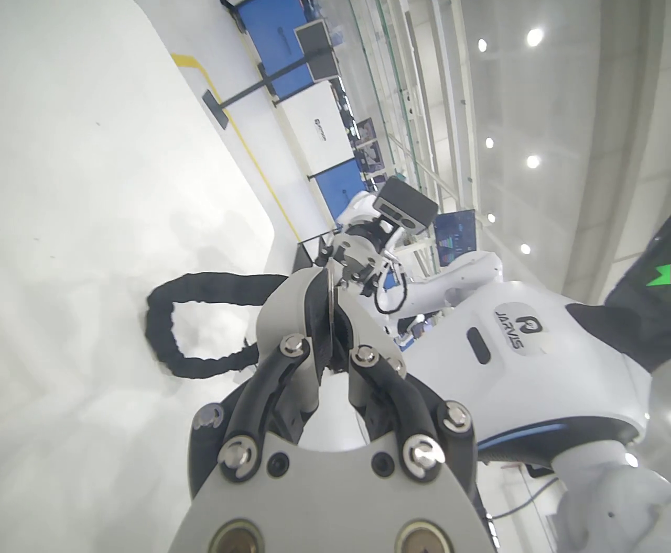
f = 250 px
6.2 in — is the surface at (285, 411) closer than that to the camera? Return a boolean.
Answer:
true
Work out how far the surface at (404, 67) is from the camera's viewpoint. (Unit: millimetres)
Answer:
Somewhere near 4665 mm.
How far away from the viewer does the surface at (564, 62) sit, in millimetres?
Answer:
It's about 2921 mm away.
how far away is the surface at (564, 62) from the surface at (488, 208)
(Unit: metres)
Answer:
Just about 2.670 m.
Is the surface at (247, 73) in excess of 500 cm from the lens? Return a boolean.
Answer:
false
